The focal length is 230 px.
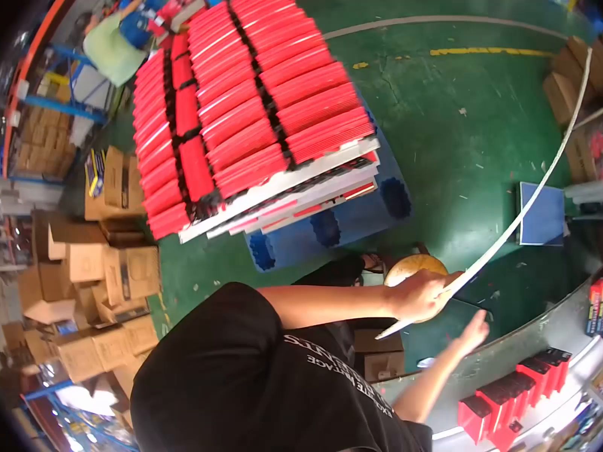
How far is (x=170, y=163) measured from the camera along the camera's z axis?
0.562 m

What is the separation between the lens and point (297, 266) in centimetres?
134.2

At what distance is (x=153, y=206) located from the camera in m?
0.597

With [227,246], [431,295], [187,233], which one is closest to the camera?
[431,295]

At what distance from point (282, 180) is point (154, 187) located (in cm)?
39.1

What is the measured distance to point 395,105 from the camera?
4.213 feet

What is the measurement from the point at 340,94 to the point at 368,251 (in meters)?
1.014

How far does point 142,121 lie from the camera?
610 mm

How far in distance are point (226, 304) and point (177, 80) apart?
70.0cm

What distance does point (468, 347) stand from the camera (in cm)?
41.0

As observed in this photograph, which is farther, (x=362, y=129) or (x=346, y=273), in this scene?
(x=346, y=273)

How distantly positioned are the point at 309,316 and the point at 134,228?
2187 mm

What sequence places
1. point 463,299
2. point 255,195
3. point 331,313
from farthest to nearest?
point 463,299
point 255,195
point 331,313

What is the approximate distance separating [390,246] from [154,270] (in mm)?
2082

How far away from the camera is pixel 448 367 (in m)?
0.395

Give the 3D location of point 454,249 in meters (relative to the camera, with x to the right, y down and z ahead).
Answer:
(1.034, 0.159, 1.313)

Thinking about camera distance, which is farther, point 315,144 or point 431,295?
point 315,144

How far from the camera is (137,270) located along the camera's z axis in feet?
5.502

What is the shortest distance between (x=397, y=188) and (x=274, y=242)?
2.583 ft

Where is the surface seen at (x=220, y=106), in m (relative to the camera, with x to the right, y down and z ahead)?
(-0.210, -0.301, 0.506)

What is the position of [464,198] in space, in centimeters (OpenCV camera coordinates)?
(106.7, -18.1, 123.6)

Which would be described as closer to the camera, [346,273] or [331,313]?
[331,313]

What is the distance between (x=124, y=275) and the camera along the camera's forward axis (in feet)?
4.949
